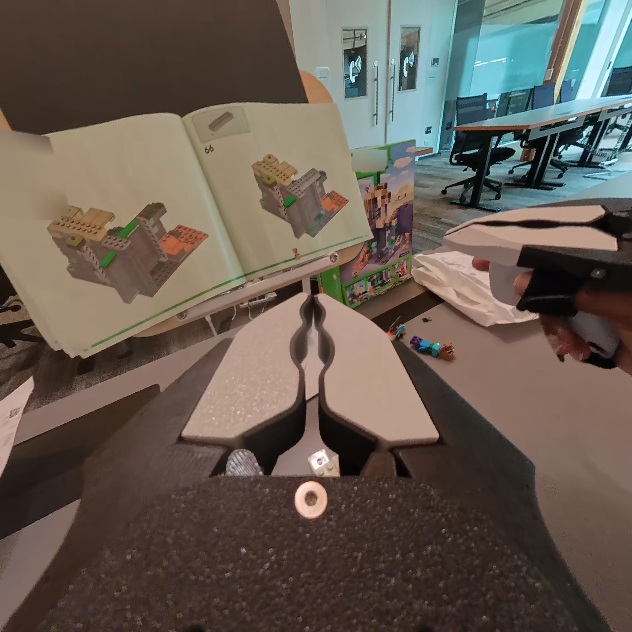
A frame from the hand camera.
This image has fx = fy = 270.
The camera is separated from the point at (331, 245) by 34.2 cm.
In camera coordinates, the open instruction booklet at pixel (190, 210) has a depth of 26.2 cm.
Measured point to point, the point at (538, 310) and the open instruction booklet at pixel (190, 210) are 30.0 cm apart.
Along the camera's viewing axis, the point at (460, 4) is 440.2 cm out.
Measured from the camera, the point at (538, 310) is 17.7 cm away.
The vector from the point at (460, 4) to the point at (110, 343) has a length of 712.5 cm.
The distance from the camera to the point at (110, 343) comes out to 25.3 cm.
